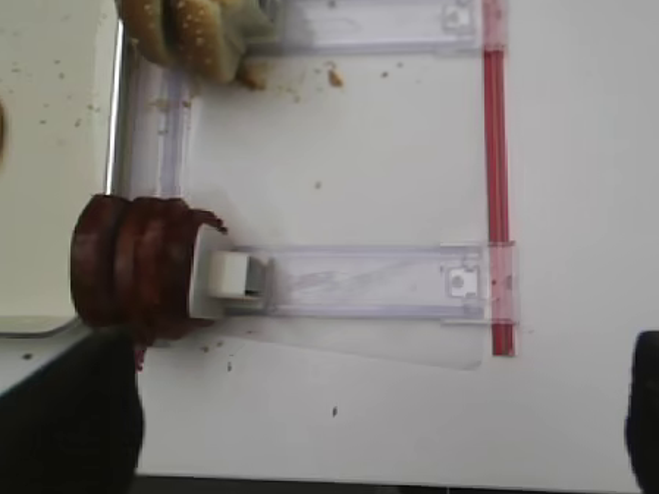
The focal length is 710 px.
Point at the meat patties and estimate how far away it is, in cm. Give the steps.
Location: (134, 264)
Edges: (70, 250), (190, 281)
Span in pixels = √((190 - 70)² + (281 - 250)²) = 124 px
Physical span ≈ 4.6 cm
Distance = focal length × physical span / span in pixels = 710 × 4.6 / 124 = 26.3 cm
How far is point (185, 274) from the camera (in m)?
0.288
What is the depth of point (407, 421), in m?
0.326
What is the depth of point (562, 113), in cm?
34.8
